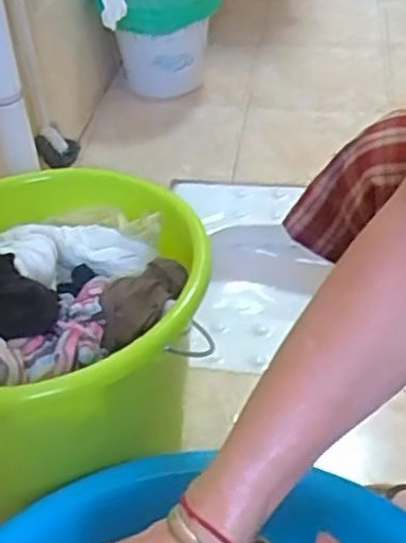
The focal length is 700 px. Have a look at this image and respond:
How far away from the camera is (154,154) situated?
134.8cm

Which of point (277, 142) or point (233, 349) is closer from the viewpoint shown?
point (233, 349)

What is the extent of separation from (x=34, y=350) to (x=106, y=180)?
0.757ft

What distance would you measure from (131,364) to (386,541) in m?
0.250

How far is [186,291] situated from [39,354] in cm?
13.6

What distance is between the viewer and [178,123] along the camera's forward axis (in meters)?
1.400

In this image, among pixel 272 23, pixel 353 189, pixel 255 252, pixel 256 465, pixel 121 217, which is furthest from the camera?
pixel 272 23

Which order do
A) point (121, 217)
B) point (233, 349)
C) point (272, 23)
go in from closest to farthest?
1. point (121, 217)
2. point (233, 349)
3. point (272, 23)

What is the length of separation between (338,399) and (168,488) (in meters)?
0.299

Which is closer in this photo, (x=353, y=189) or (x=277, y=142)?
(x=353, y=189)

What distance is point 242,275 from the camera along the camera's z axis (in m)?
1.189

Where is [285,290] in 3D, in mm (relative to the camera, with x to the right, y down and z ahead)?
(142, 31, 1196)

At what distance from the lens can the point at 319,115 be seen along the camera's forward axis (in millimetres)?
1384

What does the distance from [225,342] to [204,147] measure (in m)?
0.524

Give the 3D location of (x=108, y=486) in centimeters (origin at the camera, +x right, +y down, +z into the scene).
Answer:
(-8.2, 18.6, 63.1)

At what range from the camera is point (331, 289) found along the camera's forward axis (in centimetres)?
39.9

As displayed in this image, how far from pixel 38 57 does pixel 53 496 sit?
2.882ft

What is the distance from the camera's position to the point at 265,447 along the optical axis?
1.257 ft

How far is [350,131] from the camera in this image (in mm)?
1391

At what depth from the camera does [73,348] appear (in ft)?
1.966

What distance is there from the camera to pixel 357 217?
1.798ft

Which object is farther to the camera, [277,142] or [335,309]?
[277,142]

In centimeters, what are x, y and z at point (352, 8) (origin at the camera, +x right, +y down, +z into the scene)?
(38.2, -66.7, 171.7)
